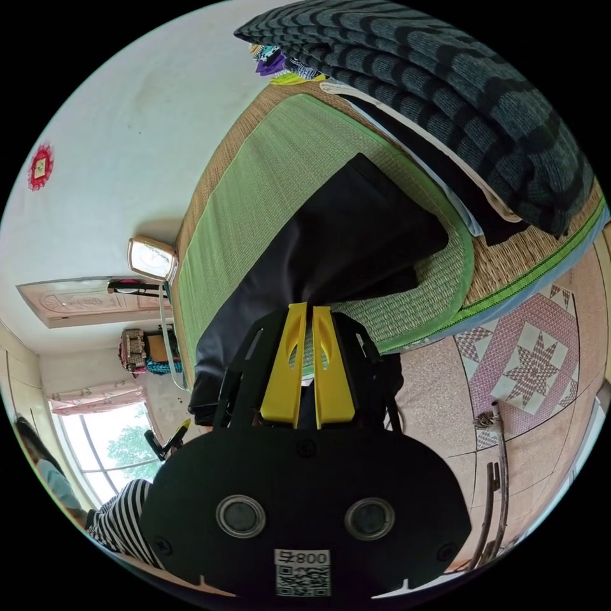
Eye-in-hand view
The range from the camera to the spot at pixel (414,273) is 18.8 centimeters.
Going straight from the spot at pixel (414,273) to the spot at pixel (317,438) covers 20.6 centimeters.
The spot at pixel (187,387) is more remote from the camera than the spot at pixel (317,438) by 94.9 centimeters.
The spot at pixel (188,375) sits 95.3 centimeters from the camera.
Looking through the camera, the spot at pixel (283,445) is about 4.5 centimeters away.
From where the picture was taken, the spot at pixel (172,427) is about 228.1 centimeters away.
